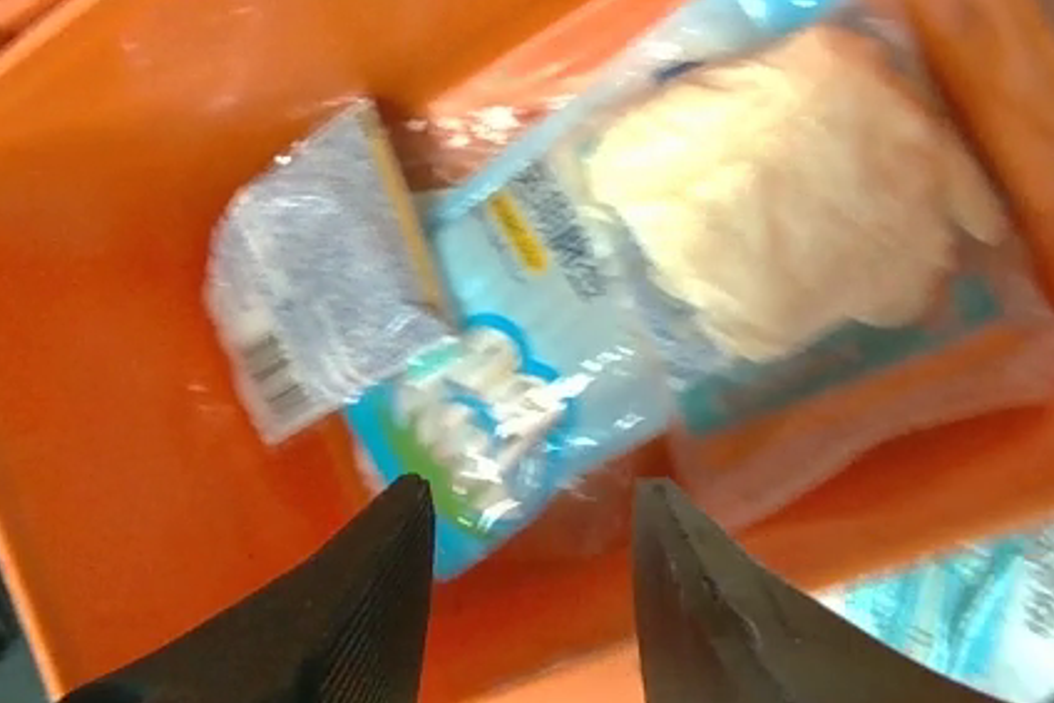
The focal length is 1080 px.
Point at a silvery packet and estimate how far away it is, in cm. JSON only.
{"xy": [314, 269], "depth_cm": 29.2}
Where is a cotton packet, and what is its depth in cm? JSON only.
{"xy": [801, 195], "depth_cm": 26.2}
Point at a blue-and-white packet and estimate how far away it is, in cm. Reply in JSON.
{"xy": [518, 411], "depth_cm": 28.7}
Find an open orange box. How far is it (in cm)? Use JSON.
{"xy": [95, 406], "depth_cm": 25.8}
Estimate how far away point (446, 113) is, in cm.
30.8
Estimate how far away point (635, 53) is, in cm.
28.5
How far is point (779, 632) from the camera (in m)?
0.089
